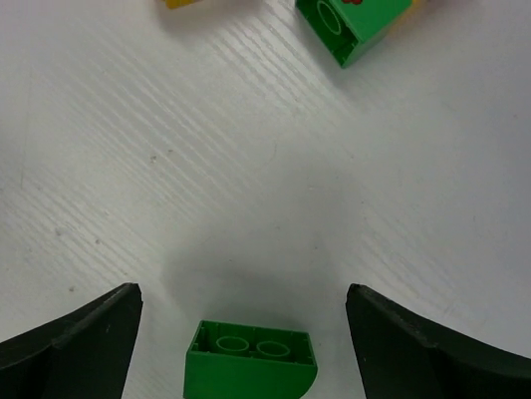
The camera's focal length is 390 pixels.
Q: Imagine a barrier running down the right edge of the frame. Which would be nearer to it sideways, the green curved lego located at (x=248, y=368) or the green brick located at (x=348, y=25)?
A: The green brick.
Q: Using screen coordinates where y increases downward, is the dy needed to move a cursor from the green curved lego located at (x=248, y=368) to the green brick located at (x=348, y=25) positive or negative?
A: Negative.
Q: From the camera's angle, does the green curved lego located at (x=248, y=368) head right if it's pushed at the green brick located at (x=348, y=25)?
A: Yes.
